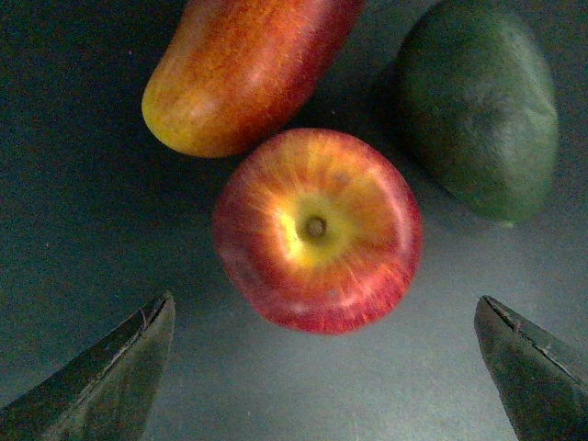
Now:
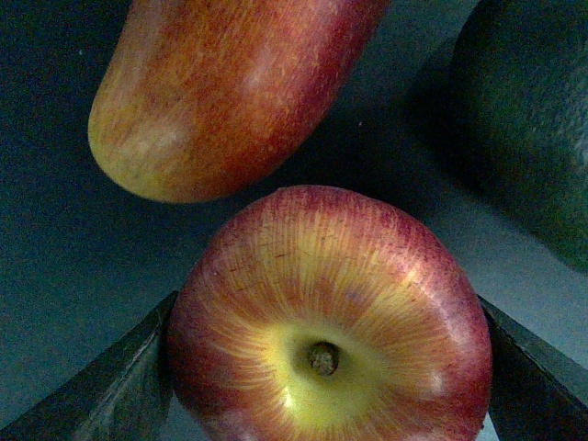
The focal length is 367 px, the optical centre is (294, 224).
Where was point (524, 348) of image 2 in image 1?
on the gripper
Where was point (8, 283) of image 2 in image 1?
[52, 239]
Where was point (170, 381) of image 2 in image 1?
on the gripper
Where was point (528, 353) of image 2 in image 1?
on the gripper
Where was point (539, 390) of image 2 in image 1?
on the gripper
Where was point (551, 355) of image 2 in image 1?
on the gripper
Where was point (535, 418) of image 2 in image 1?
on the gripper
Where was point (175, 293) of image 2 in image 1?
on the gripper
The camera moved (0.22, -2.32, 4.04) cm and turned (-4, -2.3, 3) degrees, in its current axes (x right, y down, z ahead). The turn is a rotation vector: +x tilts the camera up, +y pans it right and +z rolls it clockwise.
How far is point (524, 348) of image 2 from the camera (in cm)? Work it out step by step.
In image 1: it moves with the camera, so can't triangulate
Depth ≈ 7.7 cm
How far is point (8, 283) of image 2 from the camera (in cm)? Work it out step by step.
In image 1: (52, 239)
Lens distortion: small
Corrected for the turn = (52, 239) rotated by (4, 2.3, -3) degrees = (73, 225)
Shift in x = 73 - 8 = 65 px
Pixels from centre = 73 - 294 = -221 px
Depth = (focal length × move right - pixels from centre × move ahead) / shift = (367 × 0.22 - (-221) × 4.04) / 65 = (80.74 - (-892.84)) / 65 = 973.58 / 65 = 15.0 cm
